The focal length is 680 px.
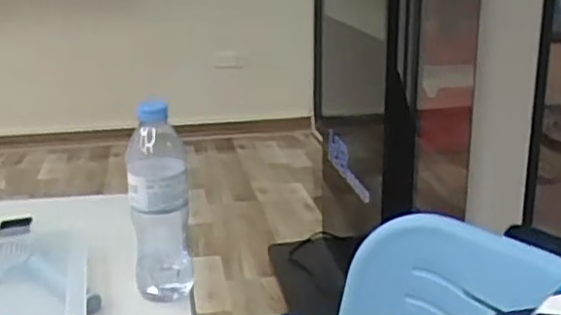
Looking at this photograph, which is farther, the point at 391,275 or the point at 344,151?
the point at 344,151

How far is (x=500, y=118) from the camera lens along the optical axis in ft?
4.783

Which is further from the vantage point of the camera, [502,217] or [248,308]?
[248,308]

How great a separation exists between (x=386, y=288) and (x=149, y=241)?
0.905 feet

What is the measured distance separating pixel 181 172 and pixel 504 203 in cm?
105.8

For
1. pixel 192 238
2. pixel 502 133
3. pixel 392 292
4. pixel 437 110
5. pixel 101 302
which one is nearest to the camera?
pixel 101 302

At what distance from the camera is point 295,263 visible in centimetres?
205.5

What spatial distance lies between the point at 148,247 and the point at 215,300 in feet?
3.911

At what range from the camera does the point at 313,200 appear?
250.1 centimetres

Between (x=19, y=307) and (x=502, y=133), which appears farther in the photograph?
(x=502, y=133)

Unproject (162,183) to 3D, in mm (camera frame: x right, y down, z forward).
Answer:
(-119, 26, 680)

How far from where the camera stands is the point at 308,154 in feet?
9.179

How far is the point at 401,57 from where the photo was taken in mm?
1634

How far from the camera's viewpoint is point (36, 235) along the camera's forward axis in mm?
807

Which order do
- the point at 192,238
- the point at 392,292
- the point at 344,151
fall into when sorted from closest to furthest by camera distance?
the point at 392,292 → the point at 344,151 → the point at 192,238

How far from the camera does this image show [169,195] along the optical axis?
2.249ft

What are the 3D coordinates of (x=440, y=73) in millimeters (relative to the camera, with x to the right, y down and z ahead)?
(641, -338, 2745)

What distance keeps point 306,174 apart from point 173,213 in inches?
80.47

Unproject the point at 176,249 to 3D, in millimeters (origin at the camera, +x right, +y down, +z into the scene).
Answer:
(-112, 100, 731)

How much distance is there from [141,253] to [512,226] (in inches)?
43.69

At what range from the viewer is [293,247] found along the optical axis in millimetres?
2080

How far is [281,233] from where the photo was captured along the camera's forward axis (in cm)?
228.1

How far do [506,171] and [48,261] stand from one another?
1087 millimetres
